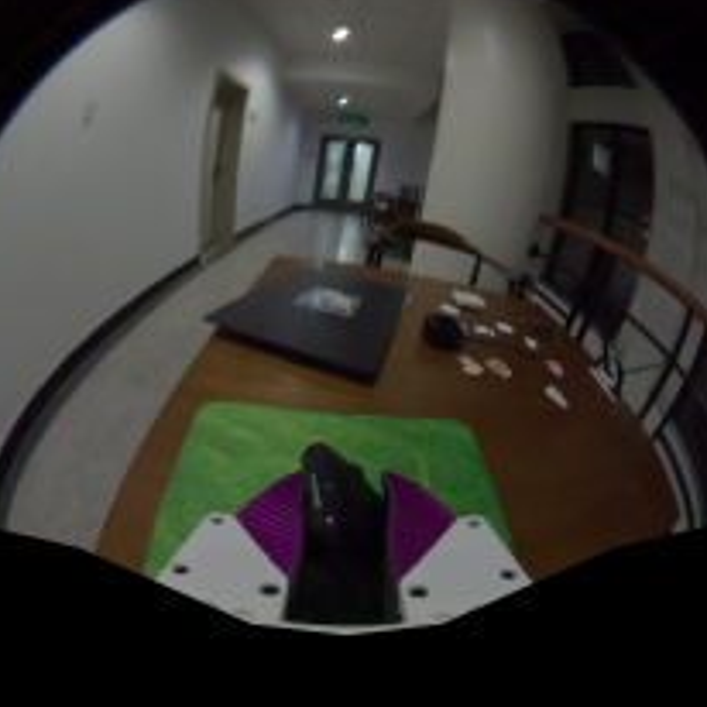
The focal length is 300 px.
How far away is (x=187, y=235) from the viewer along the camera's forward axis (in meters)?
2.178

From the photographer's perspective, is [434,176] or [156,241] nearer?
[434,176]

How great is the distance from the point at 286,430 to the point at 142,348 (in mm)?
1599

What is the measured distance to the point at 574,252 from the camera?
12.665ft

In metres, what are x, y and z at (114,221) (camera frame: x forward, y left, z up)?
(1.212, 1.417, 0.810)

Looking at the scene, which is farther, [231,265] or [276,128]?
[276,128]

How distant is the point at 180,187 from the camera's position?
5.963 ft

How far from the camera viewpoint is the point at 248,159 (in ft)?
10.250

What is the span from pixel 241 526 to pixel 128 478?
6.30 inches

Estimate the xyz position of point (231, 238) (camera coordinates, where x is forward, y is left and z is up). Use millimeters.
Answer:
(3259, 1471, 1411)

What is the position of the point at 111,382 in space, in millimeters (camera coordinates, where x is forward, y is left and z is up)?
(1108, 1187, -132)

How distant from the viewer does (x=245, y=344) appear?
345 millimetres

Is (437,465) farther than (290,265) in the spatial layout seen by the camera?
No

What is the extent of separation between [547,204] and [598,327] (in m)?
2.805

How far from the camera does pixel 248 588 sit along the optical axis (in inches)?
2.28

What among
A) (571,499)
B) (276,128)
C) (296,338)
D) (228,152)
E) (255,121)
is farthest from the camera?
(276,128)

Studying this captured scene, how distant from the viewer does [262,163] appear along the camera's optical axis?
3.623 m

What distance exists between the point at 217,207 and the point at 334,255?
1.561 metres

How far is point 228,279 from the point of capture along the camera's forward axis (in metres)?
2.345

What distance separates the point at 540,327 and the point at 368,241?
0.633m

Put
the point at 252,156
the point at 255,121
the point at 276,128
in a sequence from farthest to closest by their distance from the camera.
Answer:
the point at 276,128 → the point at 252,156 → the point at 255,121

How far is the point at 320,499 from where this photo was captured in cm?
11.0

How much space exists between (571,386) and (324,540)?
1.523 feet
